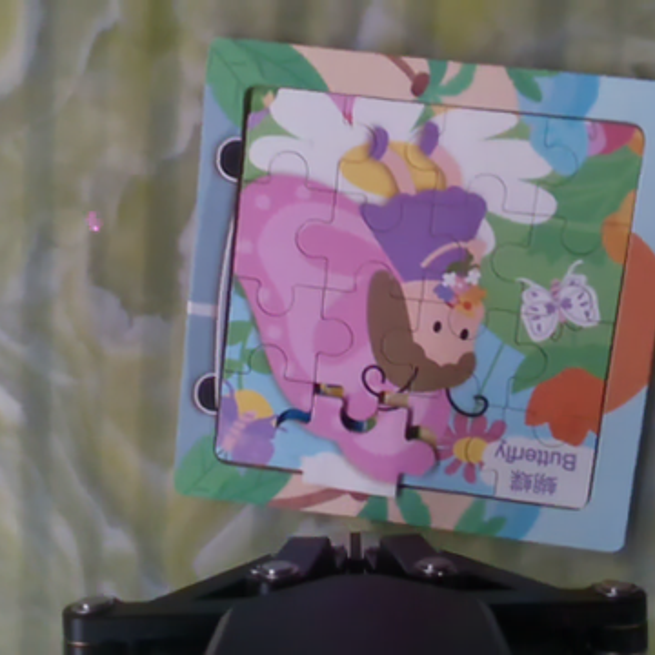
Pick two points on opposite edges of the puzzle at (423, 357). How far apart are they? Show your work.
Real size: about 14.6 cm
Endpoints: (407, 521), (453, 65)
Size in pixels = sqrt((453 - 407)^2 + (521 - 65)^2) = 458 px
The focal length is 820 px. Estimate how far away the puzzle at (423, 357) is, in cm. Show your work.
Depth = focal length * real size / size in pixels = 820 * 14.6 / 458 = 26.1 cm
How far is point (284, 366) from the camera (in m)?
0.266
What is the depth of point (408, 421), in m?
0.266
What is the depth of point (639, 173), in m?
0.253
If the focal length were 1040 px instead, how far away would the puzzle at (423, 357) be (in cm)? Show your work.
Depth = focal length * real size / size in pixels = 1040 * 14.6 / 458 = 33.2 cm
